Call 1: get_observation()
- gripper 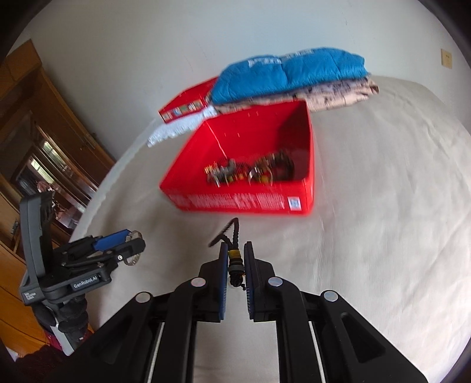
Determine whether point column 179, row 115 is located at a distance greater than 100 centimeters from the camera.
No

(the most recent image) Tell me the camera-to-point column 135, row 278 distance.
28.1 centimeters

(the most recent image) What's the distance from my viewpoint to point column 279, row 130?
38.0 centimeters

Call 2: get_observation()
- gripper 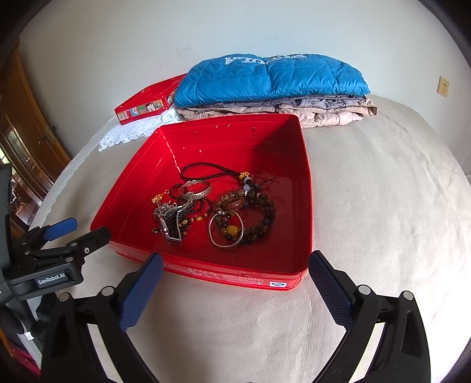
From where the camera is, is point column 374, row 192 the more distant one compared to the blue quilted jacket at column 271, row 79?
No

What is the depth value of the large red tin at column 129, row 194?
24.5 centimeters

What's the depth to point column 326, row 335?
12.5 centimeters

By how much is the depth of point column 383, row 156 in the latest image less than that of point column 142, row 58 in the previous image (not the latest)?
37.7 centimeters

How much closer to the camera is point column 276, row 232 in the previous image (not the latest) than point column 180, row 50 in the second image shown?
24.3 centimeters

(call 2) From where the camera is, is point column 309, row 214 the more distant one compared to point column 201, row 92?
No

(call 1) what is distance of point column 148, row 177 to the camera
48.6 centimeters

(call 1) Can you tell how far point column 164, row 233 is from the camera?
32.1 centimeters

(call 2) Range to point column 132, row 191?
25.4 centimeters

